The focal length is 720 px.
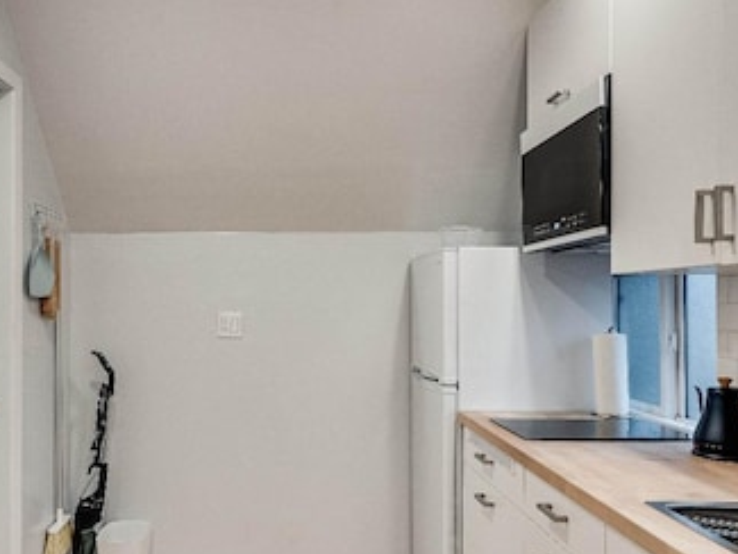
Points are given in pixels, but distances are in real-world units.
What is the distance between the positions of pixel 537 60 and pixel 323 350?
153 centimetres

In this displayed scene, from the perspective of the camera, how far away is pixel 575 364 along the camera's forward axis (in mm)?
2851

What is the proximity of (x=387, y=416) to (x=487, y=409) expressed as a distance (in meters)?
0.76

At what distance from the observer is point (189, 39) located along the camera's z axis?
8.97ft

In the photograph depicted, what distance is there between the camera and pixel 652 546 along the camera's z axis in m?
1.30

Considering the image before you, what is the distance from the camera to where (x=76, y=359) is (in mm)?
3222

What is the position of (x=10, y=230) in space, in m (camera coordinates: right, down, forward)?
(-1.30, -0.17, 2.45)

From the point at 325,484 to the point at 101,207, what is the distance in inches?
65.5

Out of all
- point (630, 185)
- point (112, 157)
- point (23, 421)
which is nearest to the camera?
point (630, 185)

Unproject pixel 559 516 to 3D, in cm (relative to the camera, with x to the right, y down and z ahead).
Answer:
(44, 56, 177)

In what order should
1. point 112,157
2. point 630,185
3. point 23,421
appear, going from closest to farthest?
point 630,185 → point 23,421 → point 112,157

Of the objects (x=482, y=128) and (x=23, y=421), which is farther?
(x=482, y=128)

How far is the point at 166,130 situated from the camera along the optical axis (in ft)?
9.72

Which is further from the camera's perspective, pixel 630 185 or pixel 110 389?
pixel 110 389

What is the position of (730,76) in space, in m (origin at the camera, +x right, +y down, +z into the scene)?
(0.72, -0.41, 1.63)

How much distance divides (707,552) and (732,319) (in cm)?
114

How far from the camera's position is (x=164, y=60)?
2769 mm

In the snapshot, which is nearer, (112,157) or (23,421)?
(23,421)

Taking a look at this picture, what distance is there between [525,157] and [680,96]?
95cm

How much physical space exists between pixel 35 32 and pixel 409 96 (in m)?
1.50

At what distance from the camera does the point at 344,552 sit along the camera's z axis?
3366mm

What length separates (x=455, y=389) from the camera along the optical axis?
2.77 meters

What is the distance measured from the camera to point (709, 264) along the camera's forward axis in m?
1.74
